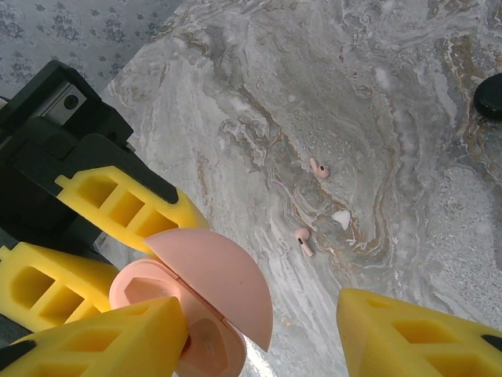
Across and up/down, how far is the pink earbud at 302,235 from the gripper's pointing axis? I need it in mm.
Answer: right: 54, then down: 123
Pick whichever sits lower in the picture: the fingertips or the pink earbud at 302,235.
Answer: The fingertips
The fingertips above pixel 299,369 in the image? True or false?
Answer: True
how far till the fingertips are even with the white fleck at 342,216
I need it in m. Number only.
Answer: 0.220
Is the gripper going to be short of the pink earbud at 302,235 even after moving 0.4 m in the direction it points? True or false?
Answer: False
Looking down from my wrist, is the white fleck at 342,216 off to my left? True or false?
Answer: False
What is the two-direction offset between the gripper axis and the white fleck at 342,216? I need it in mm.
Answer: right: 97, then down: 102
